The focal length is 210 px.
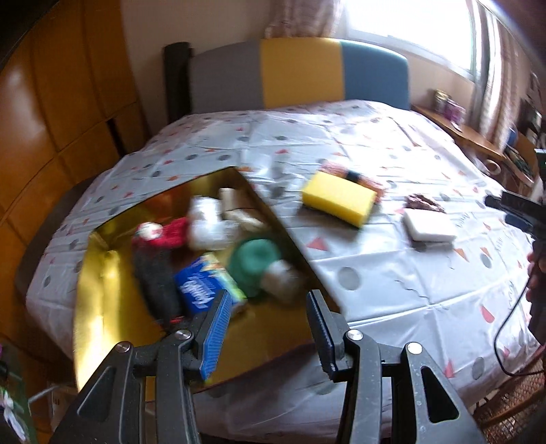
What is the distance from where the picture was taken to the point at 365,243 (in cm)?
26.5

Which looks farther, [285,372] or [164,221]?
[164,221]

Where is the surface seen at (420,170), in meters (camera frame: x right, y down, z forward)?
(0.374, -0.168, 0.394)

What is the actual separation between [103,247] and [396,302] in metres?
0.45

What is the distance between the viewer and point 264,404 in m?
0.15

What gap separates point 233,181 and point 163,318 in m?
0.23

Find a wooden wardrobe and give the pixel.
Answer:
[51, 120]

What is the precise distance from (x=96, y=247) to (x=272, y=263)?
29.5cm

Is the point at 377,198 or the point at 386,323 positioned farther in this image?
the point at 377,198

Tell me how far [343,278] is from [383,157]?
371 millimetres

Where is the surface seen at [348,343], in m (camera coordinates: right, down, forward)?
(0.032, 0.041, 0.071)

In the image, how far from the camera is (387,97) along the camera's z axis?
736 mm

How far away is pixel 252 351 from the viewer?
18.8 centimetres

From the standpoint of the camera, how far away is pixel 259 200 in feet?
0.88

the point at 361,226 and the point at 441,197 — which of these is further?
the point at 441,197

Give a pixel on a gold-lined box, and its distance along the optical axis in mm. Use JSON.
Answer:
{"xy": [99, 290], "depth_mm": 235}

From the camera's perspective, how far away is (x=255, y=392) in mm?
159

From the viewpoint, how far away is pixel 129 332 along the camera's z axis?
20.2 cm

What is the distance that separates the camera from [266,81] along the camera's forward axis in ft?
2.56

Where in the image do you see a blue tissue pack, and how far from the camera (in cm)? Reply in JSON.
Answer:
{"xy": [205, 287], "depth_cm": 20.6}
